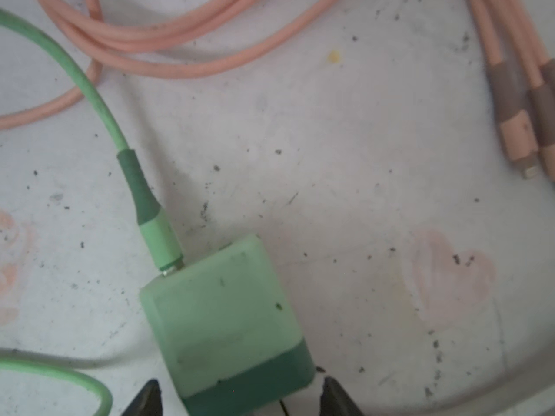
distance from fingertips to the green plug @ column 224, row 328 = 0.9 inches
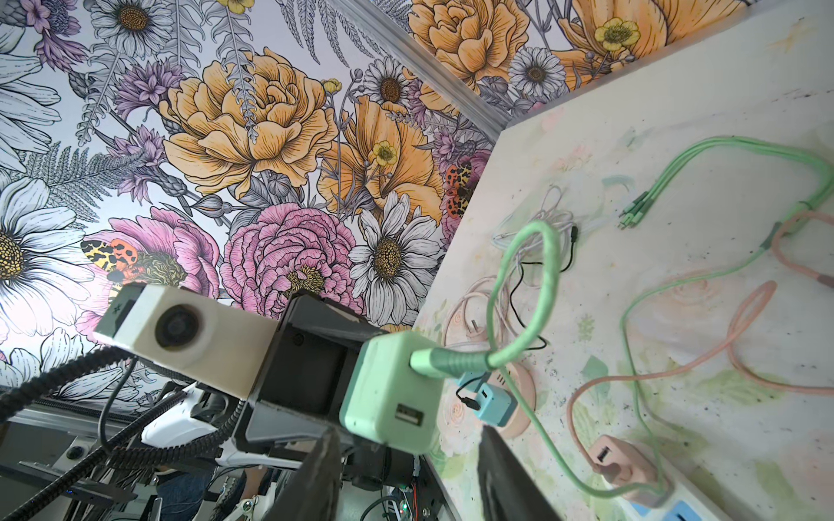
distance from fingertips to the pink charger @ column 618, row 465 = 8.4 inches
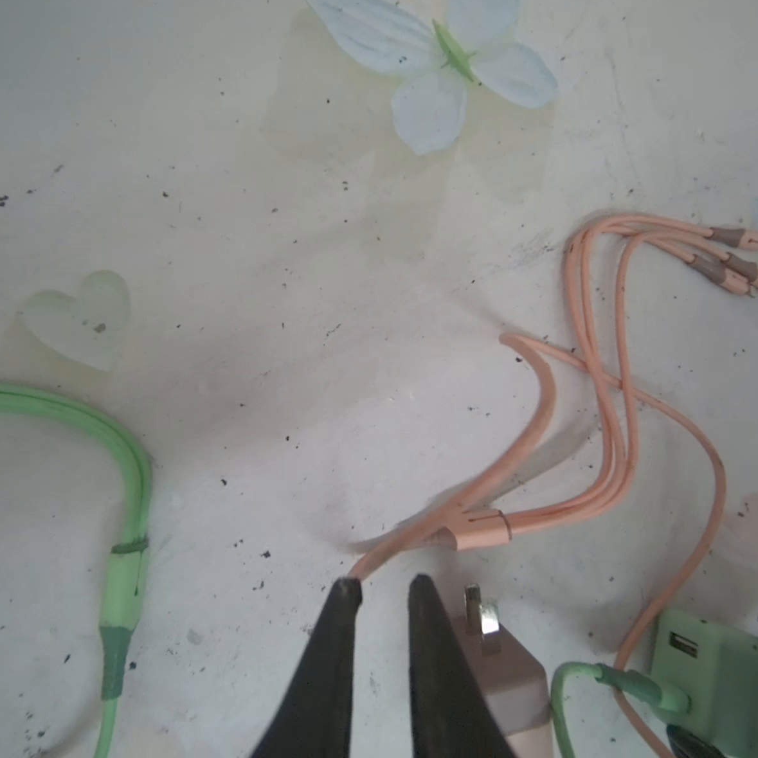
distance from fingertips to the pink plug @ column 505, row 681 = 2.6 inches
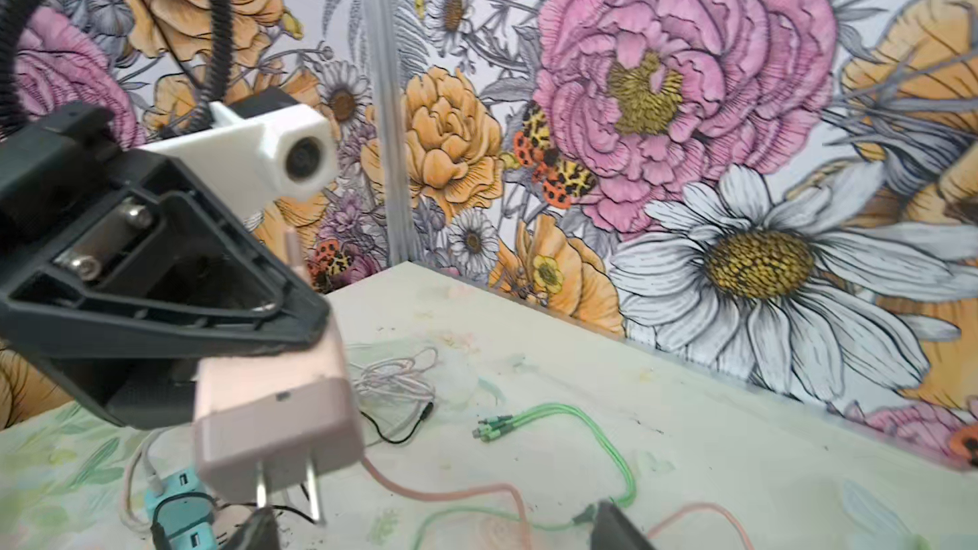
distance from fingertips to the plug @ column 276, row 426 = 1.8 inches
